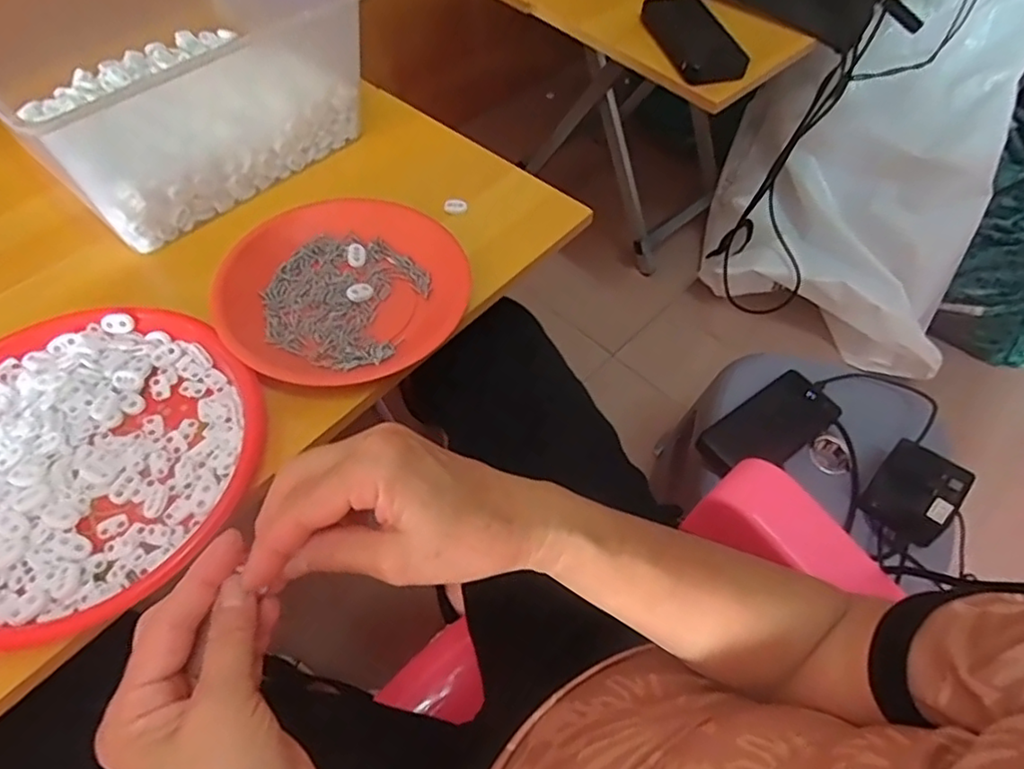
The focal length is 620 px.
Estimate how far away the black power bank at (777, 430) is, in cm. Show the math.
Edges: (710, 470), (821, 390)
Real size ≈ 15.0 cm
Apparent size = √((821 − 710)² + (470 − 390)²) = 137 px
Distance = focal length × real size ÷ apparent size = 620 × 15.0 ÷ 137 = 67.9 cm
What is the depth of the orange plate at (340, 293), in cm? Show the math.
Edges: (209, 296), (470, 296)
Real size ≈ 21.5 cm
Apparent size = 470 − 209 = 261 px
Distance = focal length × real size ÷ apparent size = 620 × 21.5 ÷ 261 = 51.1 cm
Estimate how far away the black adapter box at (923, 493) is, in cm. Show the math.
Edges: (948, 459), (898, 538)
Real size ≈ 9.4 cm
Apparent size = √((948 − 898)² + (538 − 459)²) = 93 px
Distance = focal length × real size ÷ apparent size = 620 × 9.4 ÷ 93 = 62.7 cm
